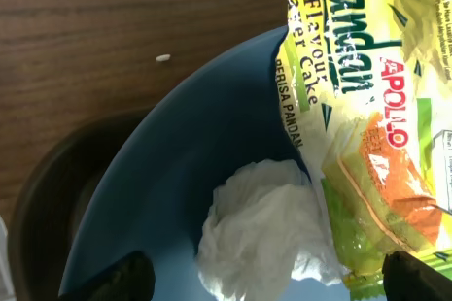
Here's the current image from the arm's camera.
Q1. Which direction, left or right, aligns the end effector with the snack wrapper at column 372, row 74? Return JSON.
A1. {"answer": "right"}

Q2. find the forward offset of the white tissue at column 266, row 245 from the fingertips along the tool axis
(Unit: mm) Return JSON.
A2. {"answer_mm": 9}

Q3. Calculate the tool-frame translation, excluding approach, that aligns the gripper with the white tissue at column 266, row 245. (Unit: mm) Return JSON. Use signs: + is right and down.
A3. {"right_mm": 1, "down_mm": -1}

Q4. Am I supposed to move up or down in my camera frame to point at the snack wrapper? Return JSON.
A4. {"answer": "up"}

